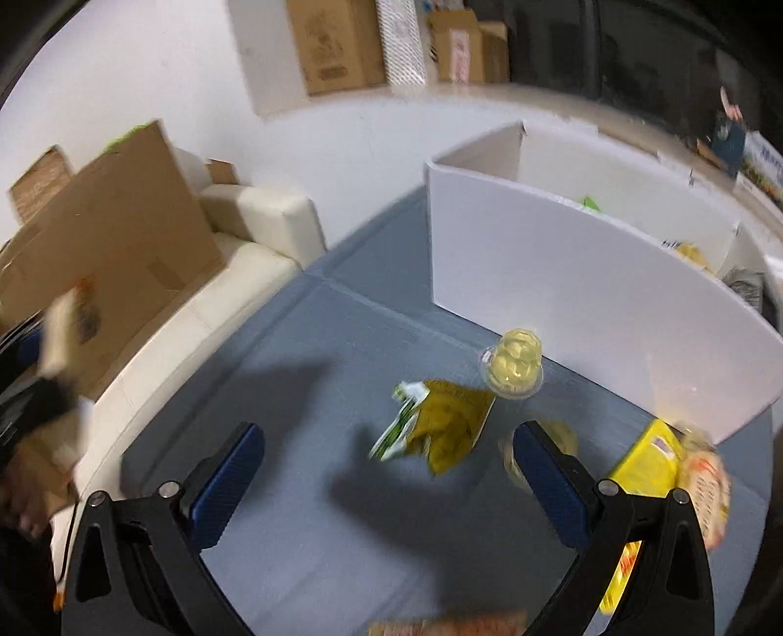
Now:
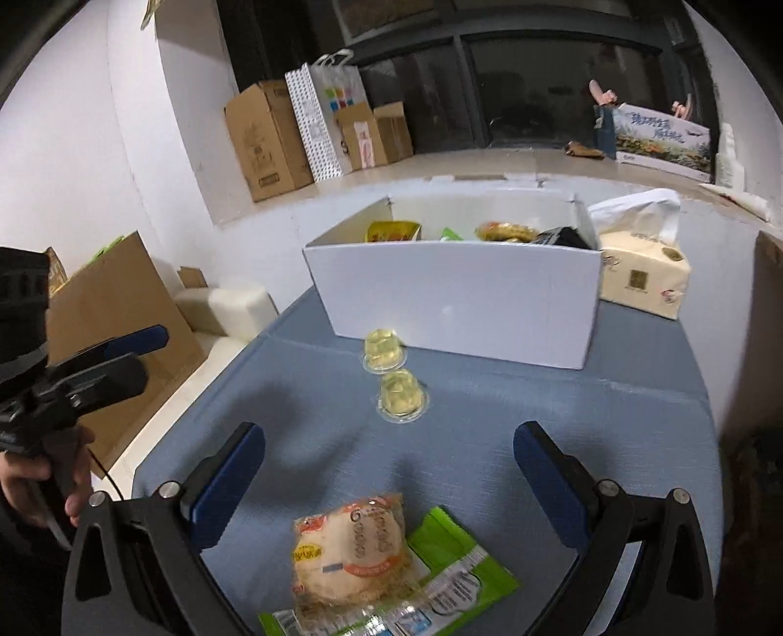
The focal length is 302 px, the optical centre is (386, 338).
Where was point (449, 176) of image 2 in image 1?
[591, 126]
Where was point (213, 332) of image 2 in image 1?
[237, 236]
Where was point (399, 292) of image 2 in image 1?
[581, 295]
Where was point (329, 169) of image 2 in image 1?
[409, 72]
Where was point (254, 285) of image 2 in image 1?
[296, 189]
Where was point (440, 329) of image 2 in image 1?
[603, 358]
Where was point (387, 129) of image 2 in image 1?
[487, 46]
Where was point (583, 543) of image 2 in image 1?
on the gripper
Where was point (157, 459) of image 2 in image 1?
[152, 452]
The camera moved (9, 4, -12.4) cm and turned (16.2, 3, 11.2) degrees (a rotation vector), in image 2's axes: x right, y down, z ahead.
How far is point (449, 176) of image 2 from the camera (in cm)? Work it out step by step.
Same point in image 1: (591, 126)
Lens distortion: too large to triangulate
Depth by eye ≈ 44.9 cm
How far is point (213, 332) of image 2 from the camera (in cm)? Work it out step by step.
Same point in image 1: (237, 236)
Lens distortion: too large to triangulate
Depth by eye ≈ 107.2 cm
